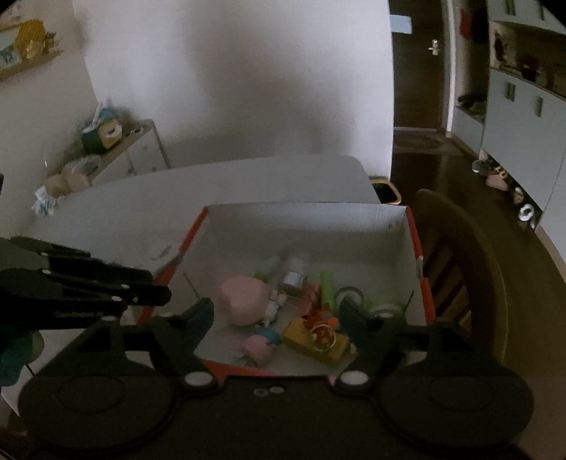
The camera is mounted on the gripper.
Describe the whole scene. A light-coloured table in a home-like room holds a white bin with red edges and a mix of small colourful items inside. Dark gripper parts show at the bottom, and another black mechanical arm reaches in from the left. Behind the table are a pale wall, a dark door and white cabinets.
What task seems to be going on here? Picking or sorting small objects
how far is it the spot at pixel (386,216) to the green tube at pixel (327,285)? 11.4 centimeters.
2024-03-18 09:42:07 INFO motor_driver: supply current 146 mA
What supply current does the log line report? 146 mA
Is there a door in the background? Yes, a dark one.
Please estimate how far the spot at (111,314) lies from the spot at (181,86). 134.6 centimeters.
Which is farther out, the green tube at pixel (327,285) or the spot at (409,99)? The spot at (409,99).
